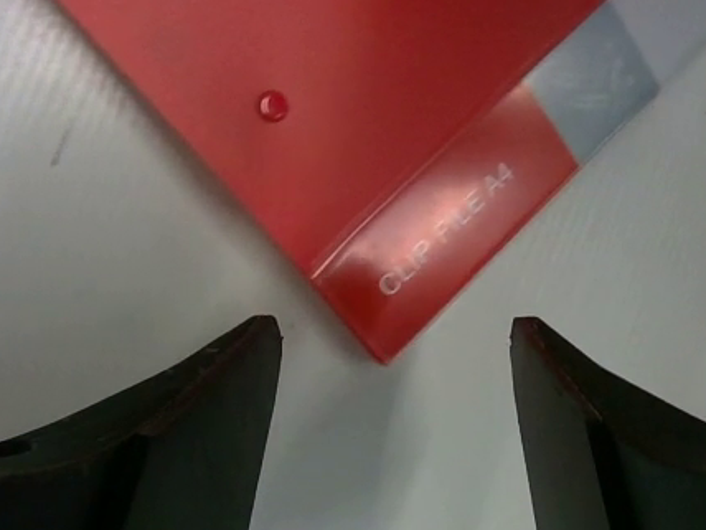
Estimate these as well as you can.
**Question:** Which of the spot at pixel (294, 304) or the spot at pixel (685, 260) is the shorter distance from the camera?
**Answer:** spot at pixel (294, 304)

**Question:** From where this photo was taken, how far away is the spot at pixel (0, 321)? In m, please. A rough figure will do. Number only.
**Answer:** 0.15

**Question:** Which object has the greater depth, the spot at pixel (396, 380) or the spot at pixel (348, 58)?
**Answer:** spot at pixel (396, 380)

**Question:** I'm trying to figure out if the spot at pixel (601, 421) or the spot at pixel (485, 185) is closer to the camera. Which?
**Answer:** spot at pixel (601, 421)

